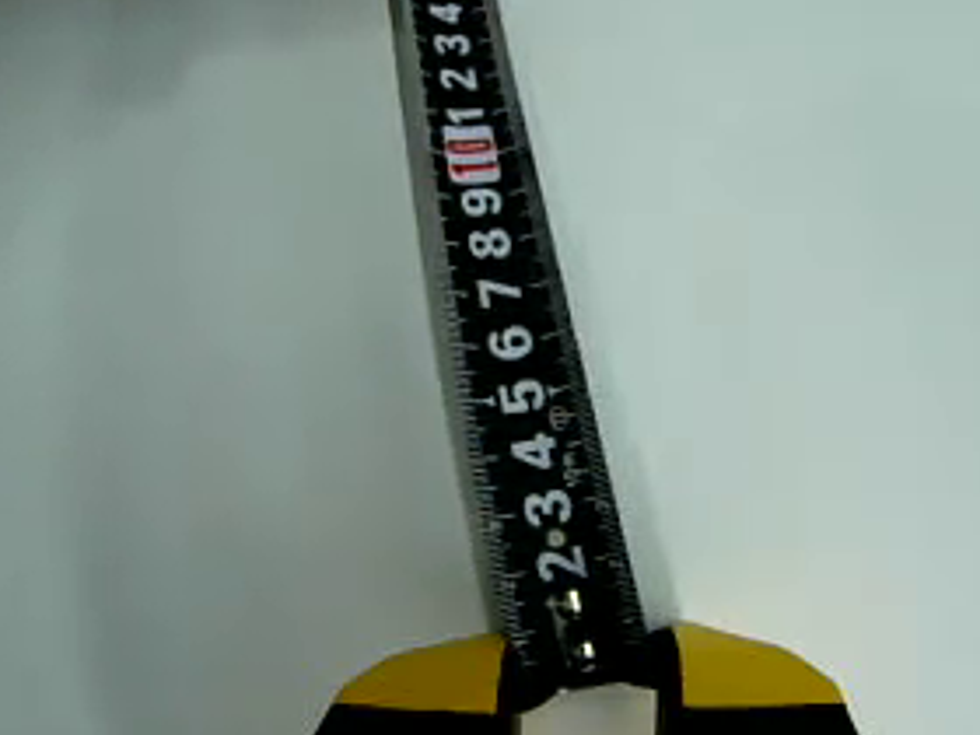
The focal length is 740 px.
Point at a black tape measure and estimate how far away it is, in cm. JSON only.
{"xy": [530, 456], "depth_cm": 11.6}
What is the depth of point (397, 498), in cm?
13.6
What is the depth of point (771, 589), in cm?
13.0
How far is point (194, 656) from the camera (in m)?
0.12
